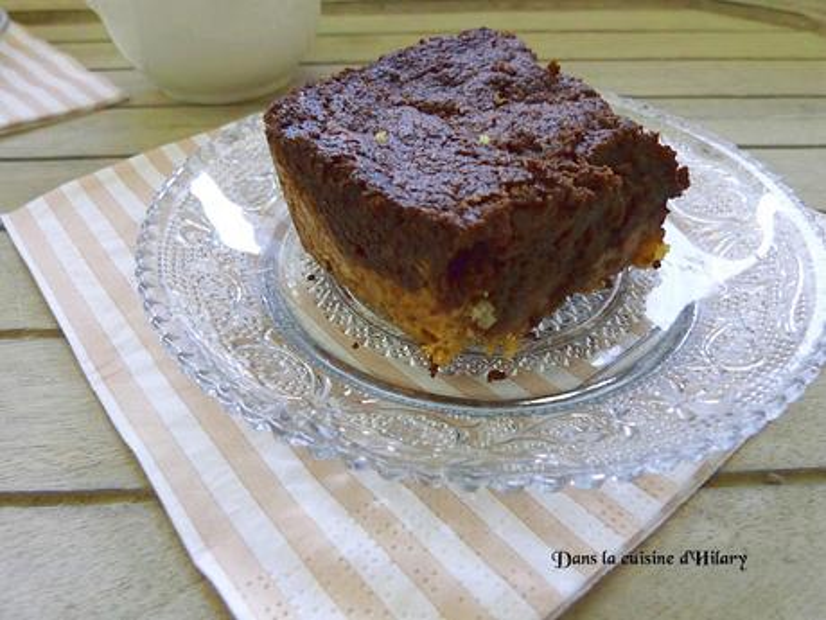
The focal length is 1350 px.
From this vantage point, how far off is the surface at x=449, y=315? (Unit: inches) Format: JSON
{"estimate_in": 11.1}
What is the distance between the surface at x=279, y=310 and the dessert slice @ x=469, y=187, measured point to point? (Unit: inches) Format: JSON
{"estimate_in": 2.1}
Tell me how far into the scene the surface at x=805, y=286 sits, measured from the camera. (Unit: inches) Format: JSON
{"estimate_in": 11.7}
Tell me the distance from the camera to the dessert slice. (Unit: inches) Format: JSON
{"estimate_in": 11.1}
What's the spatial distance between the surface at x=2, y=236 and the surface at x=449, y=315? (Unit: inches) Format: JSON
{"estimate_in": 4.9}
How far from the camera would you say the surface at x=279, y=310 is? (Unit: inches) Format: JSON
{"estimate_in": 11.9}
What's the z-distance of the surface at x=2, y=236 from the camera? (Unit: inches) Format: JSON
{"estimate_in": 13.3}
